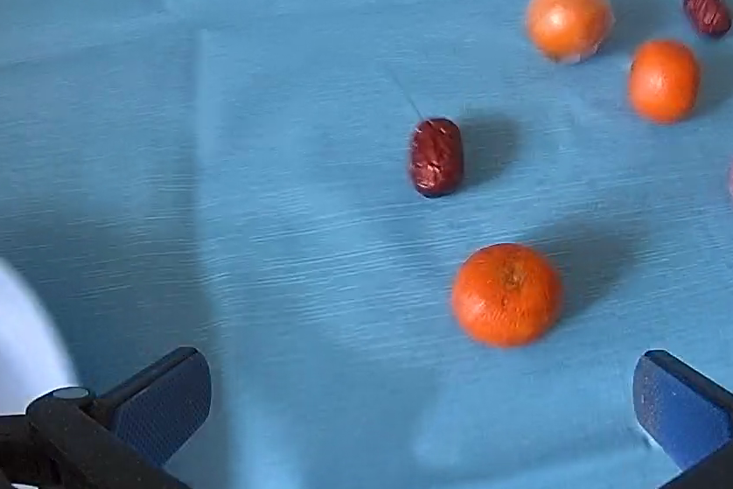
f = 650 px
> Which half of the frame is the better place to drop a tool that must not touch the bare orange at (507, 294), right or left?
Left
> Sorting by position in the frame with the lowest in the image listed first, which of the bare orange at (507, 294) or the dark red date comes first?
The bare orange
